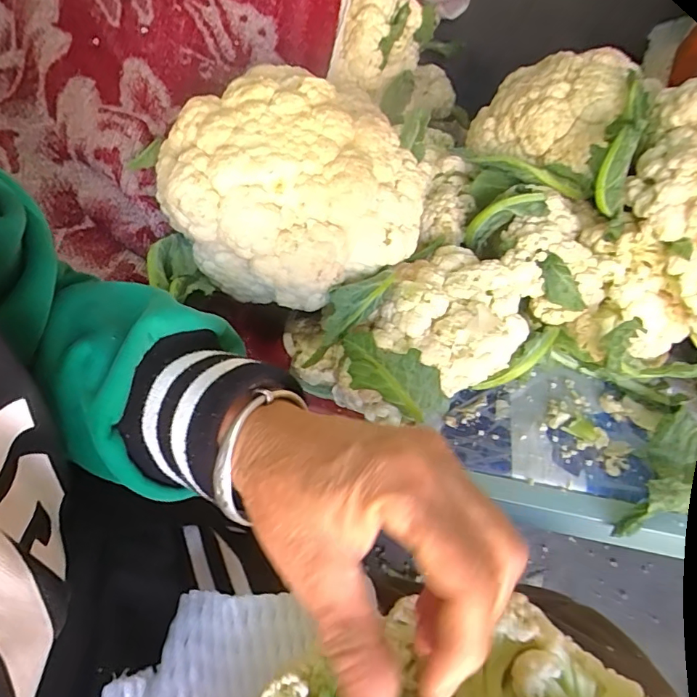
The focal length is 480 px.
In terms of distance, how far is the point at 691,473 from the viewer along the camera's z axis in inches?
14.49

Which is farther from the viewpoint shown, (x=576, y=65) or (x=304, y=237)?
(x=576, y=65)

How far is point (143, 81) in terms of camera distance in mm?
380

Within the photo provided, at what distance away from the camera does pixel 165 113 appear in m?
0.38

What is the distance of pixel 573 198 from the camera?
426mm

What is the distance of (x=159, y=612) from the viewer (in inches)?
9.43

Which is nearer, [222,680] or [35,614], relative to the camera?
[35,614]

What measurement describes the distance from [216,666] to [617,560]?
728 mm

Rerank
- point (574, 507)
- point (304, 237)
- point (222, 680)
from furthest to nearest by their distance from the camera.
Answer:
point (574, 507) → point (304, 237) → point (222, 680)

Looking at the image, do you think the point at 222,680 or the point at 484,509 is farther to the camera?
the point at 222,680

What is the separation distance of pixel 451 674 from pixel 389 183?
0.29 meters

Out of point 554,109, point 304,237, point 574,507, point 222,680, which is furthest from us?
point 554,109

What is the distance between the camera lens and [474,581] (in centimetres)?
14.2

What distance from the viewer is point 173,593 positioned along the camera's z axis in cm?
24.7

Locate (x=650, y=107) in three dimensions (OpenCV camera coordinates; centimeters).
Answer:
(23.7, -18.9, 37.6)

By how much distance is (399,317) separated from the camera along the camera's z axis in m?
0.33

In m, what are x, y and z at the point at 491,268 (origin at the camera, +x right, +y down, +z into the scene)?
(0.107, -0.060, 0.358)

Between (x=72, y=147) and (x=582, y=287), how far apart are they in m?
0.40

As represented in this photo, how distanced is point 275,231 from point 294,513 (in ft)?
0.62

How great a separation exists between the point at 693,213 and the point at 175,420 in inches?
13.85

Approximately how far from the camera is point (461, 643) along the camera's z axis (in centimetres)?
14.2

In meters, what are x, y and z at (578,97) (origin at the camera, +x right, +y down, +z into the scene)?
(0.194, -0.212, 0.404)

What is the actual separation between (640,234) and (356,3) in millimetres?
337
